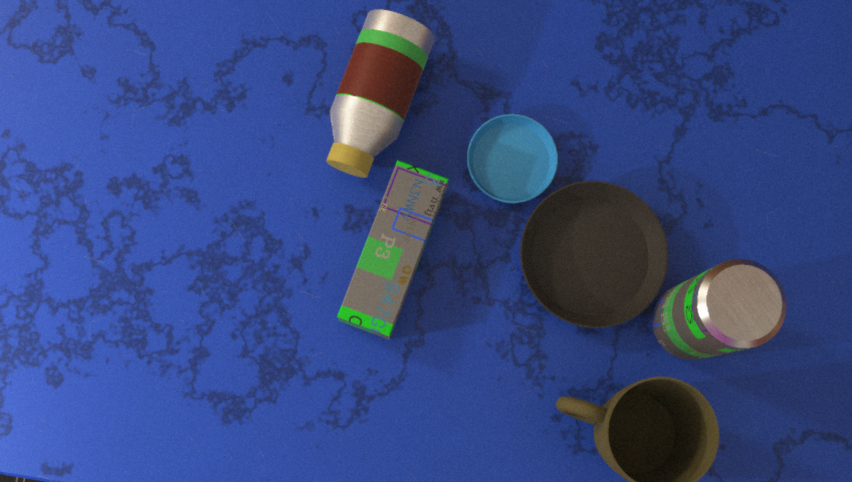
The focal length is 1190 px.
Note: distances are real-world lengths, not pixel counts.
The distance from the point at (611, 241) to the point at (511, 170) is 8.6 centimetres.
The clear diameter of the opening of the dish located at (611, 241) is 10.0 centimetres.
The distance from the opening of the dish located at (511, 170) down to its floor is 1.0 centimetres.
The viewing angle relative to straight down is 9 degrees.
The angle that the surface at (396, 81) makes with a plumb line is 59 degrees.
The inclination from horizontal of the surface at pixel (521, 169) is 0 degrees.
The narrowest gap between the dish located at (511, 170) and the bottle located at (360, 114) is 4.9 centimetres.
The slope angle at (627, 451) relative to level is 0 degrees.
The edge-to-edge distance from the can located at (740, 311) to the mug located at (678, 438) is 2.5 centimetres.
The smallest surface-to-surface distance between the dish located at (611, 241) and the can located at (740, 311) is 0.4 centimetres.
